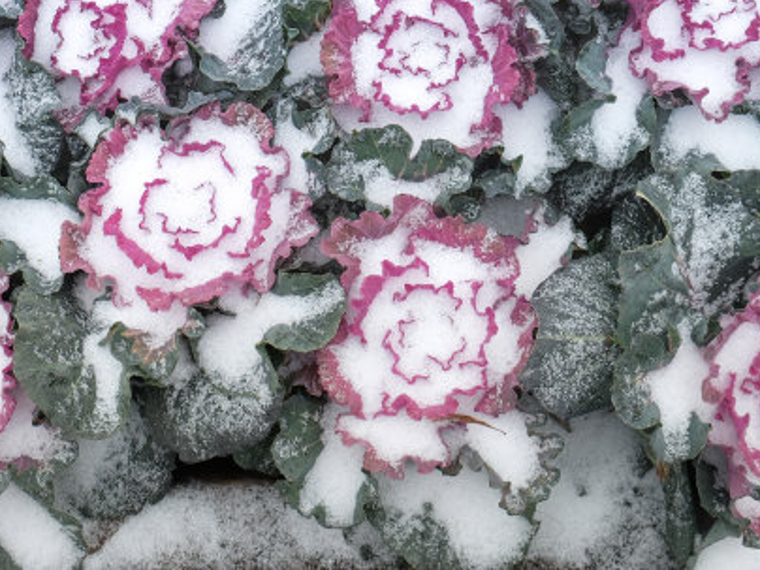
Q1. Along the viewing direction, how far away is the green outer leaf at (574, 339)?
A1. About 118.1 centimeters from the camera.

